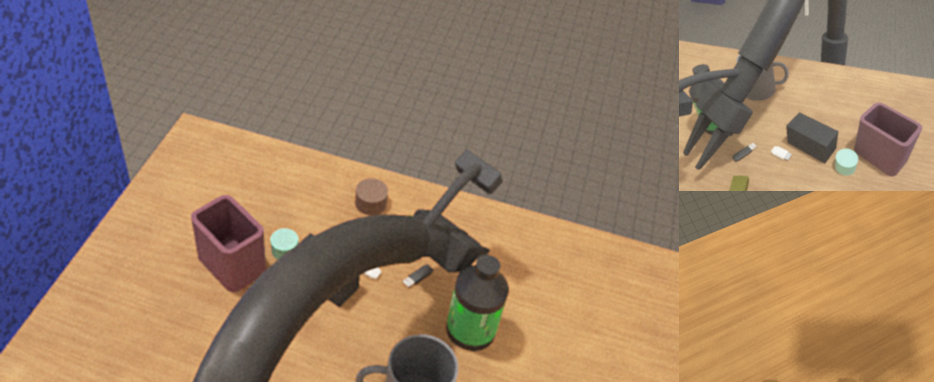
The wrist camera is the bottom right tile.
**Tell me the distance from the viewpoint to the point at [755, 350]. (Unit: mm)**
That's 165 mm.

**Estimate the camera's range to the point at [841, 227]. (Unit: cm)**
21.2 cm or so.

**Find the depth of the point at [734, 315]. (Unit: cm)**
It's about 17.3 cm away.

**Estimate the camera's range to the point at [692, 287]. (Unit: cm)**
17.7 cm, roughly.

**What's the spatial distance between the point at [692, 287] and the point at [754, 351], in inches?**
Around 2.3 in.

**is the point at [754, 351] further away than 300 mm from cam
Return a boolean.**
false

